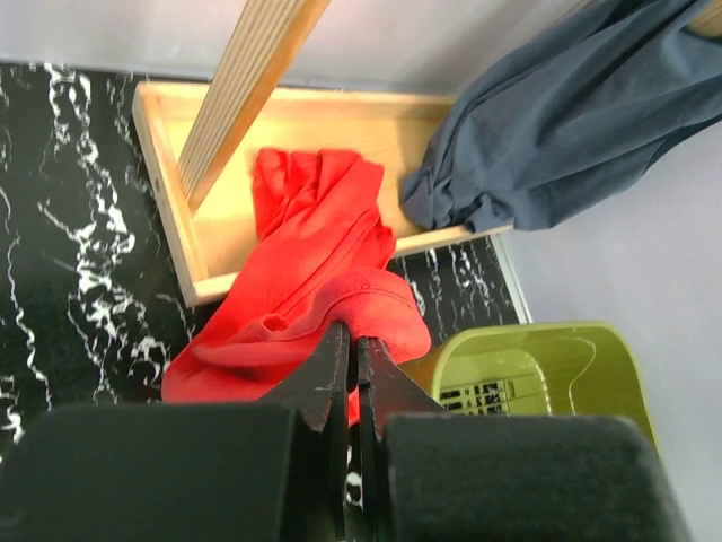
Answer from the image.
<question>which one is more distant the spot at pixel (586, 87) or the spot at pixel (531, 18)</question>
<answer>the spot at pixel (531, 18)</answer>
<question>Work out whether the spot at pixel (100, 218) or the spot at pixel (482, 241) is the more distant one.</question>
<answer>the spot at pixel (482, 241)</answer>
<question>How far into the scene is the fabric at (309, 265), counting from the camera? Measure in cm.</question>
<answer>49.0 cm</answer>
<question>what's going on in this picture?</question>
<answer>a dark gripper is holding a piece of red fabric that's partly lying in a shallow wooden tray, with a dark gray cloth and a green plastic basket nearby on a black marbled surface.</answer>
